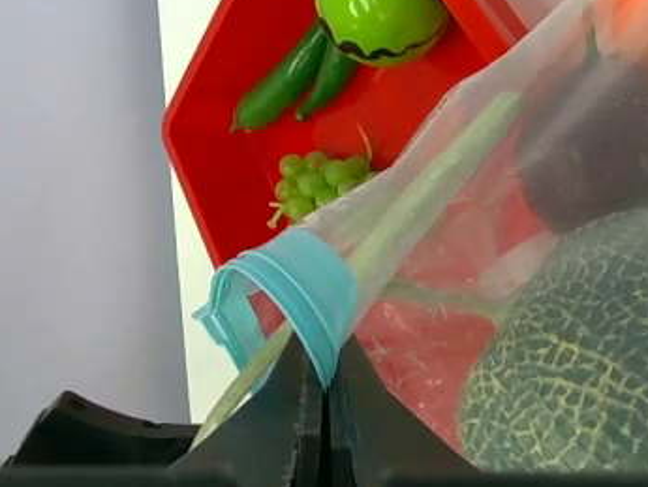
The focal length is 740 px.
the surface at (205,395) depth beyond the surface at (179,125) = 137 millimetres
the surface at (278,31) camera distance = 561 millimetres
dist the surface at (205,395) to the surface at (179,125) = 287 millimetres
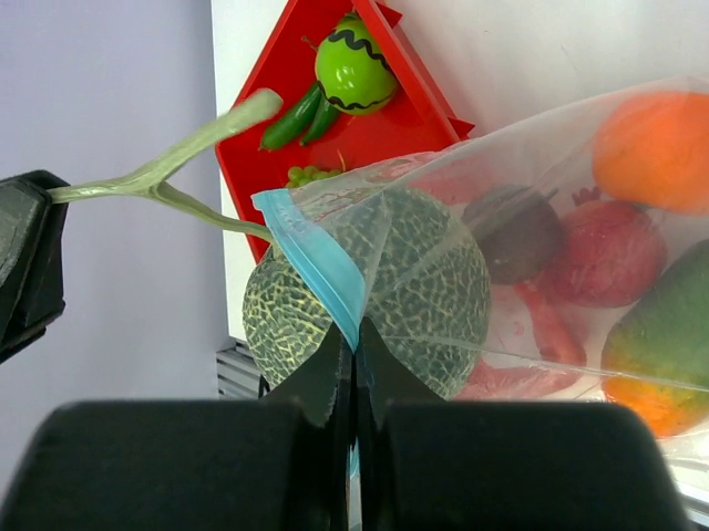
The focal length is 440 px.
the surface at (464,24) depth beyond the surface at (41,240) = 218 millimetres
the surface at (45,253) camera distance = 174 millimetres
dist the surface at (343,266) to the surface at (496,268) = 201 millimetres
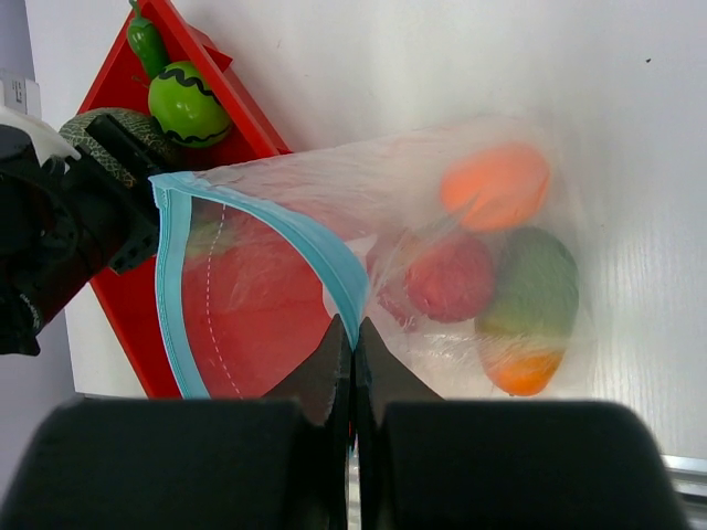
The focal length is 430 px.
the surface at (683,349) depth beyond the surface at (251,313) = 101 millimetres
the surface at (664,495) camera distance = 30 millimetres
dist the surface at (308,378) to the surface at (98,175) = 297 millimetres
